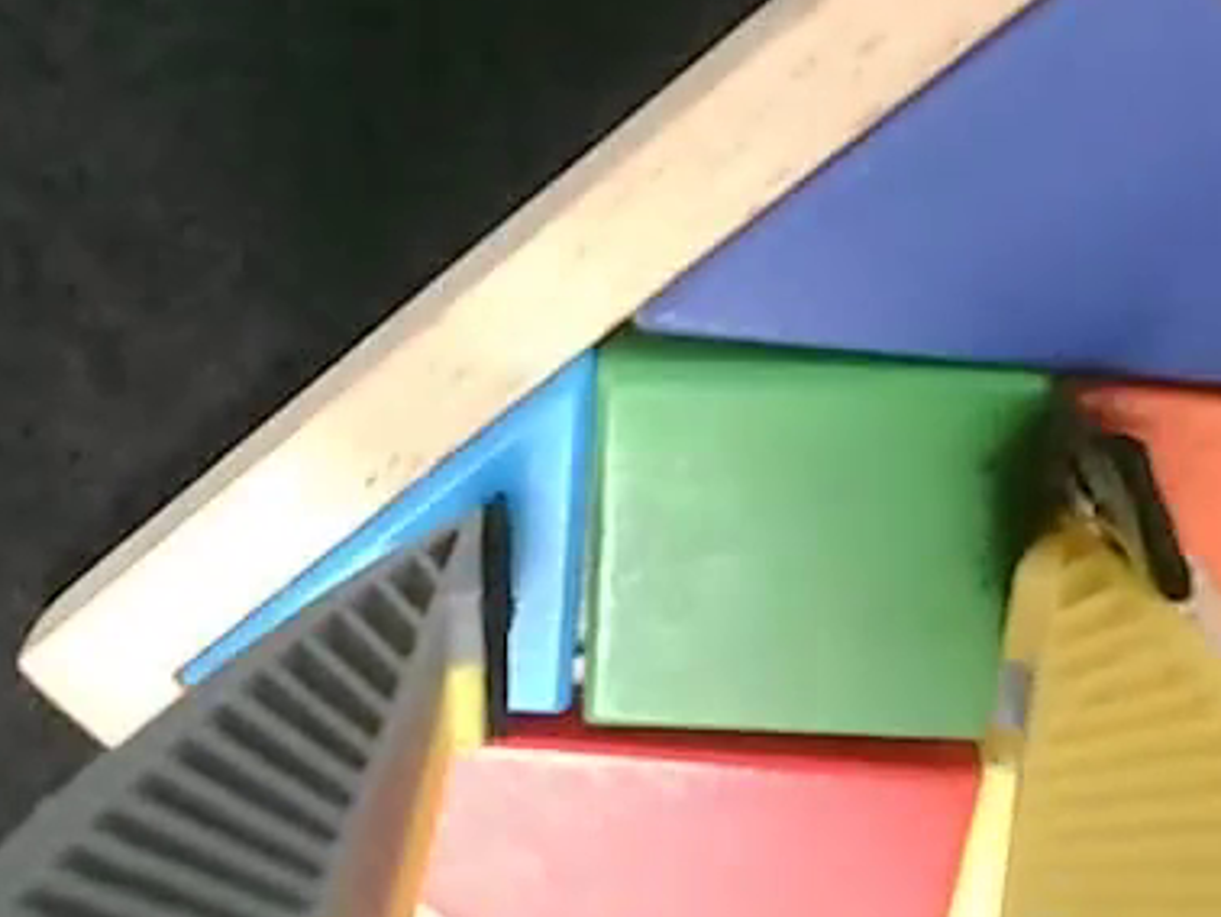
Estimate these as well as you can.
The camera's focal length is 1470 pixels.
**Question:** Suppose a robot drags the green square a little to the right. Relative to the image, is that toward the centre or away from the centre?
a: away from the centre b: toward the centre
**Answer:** a

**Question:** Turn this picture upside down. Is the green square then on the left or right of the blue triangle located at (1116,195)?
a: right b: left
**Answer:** a

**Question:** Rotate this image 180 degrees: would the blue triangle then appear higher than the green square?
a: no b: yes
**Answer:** a

